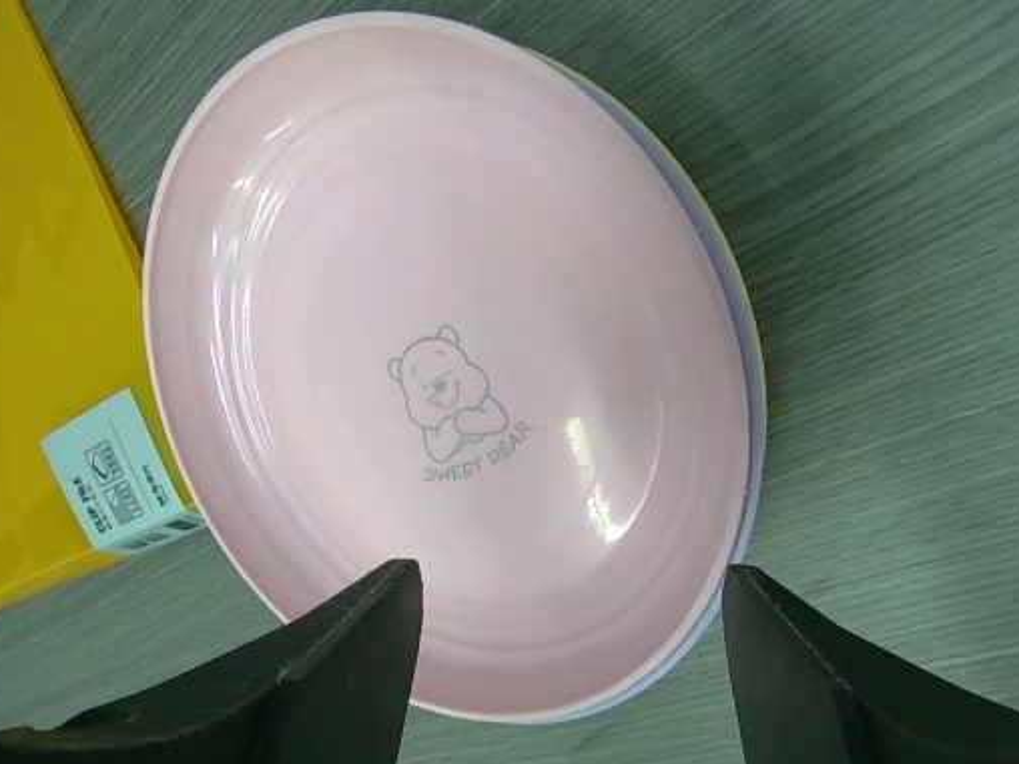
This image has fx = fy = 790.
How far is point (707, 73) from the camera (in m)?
0.199
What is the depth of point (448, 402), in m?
0.242
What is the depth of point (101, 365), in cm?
31.1
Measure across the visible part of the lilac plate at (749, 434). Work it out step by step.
Real size ≈ 19.2 cm
Edges: (165, 169), (742, 554)
Size in pixels = sqrt((742 - 165)^2 + (554 - 169)^2) = 694 px
